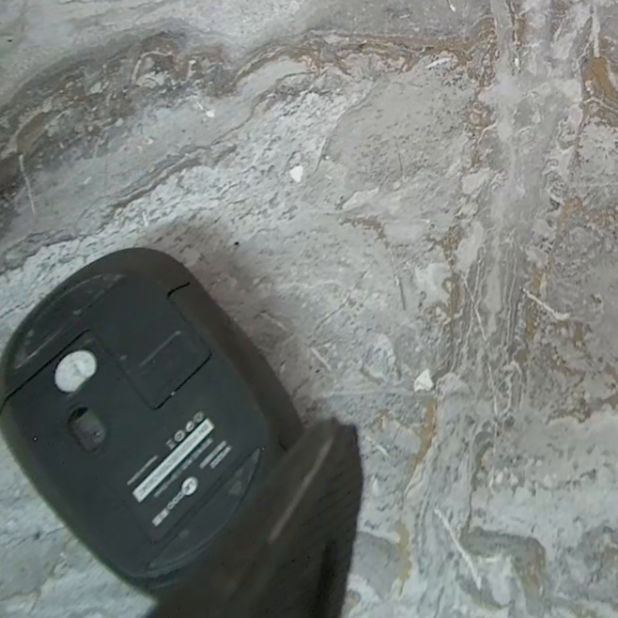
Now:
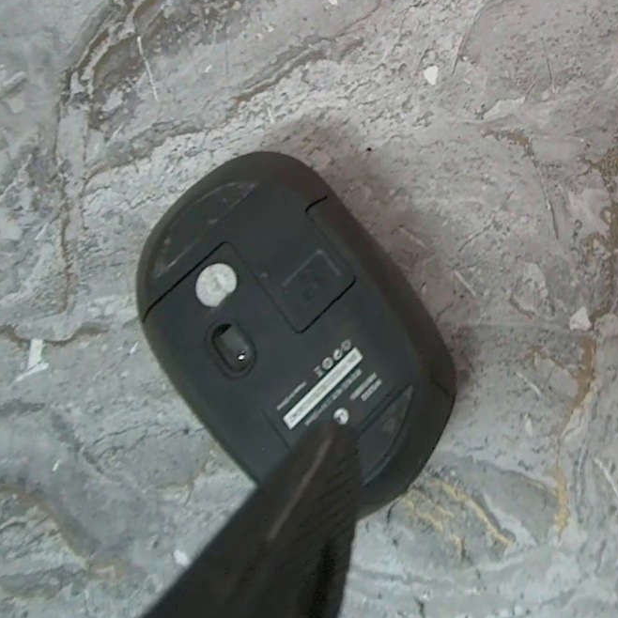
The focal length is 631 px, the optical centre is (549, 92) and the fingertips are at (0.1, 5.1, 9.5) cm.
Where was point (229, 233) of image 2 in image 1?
[92, 321]
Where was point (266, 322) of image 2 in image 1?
[122, 402]
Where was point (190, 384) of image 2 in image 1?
[42, 471]
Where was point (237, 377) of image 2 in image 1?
[89, 457]
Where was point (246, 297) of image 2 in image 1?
[105, 380]
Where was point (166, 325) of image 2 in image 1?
[23, 415]
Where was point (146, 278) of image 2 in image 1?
[5, 371]
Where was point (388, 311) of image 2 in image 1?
[241, 382]
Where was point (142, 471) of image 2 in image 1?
out of view
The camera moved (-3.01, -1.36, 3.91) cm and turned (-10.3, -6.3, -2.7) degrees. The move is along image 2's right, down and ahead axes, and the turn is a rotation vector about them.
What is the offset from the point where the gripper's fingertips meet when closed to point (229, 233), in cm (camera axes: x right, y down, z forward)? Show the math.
Match in image 1: (92, 321)
Lens distortion: small, but non-square pixels can throw off triangulation
Depth by eye ≈ 17.3 cm
Right of the camera ≈ -8.7 cm
Down from the camera ≈ 3.6 cm
Offset = (right, down, depth) - fingertips = (-8.7, 3.6, 17.3) - (0.1, 5.1, 9.5) = (-8.8, -1.5, 7.8) cm
Between the fingers? no
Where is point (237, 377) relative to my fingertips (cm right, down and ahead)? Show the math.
Match in image 1: (89, 457)
Lens distortion: small
Corrected for the turn = (89, 457) rotated by (10.3, 6.3, 2.7) degrees = (205, 283)
Disparity in y = 283 - 377 = -94 px
Pixels from centre = 283 - 92 = 191 px
Depth = (focal length × move down - pixels from centre × move ahead) / disparity = (631 × (-1.36) - 191 × 3.91) / (-94) = (-858.16 - 746.81) / (-94) = -1604.97 / (-94) = 17.1 cm
Right of the camera ≈ -8.4 cm
Down from the camera ≈ 7.2 cm
Offset = (right, down, depth) - fingertips = (-8.4, 7.2, 17.1) - (0.1, 5.1, 9.5) = (-8.5, 2.1, 7.6) cm
Between the fingers? no
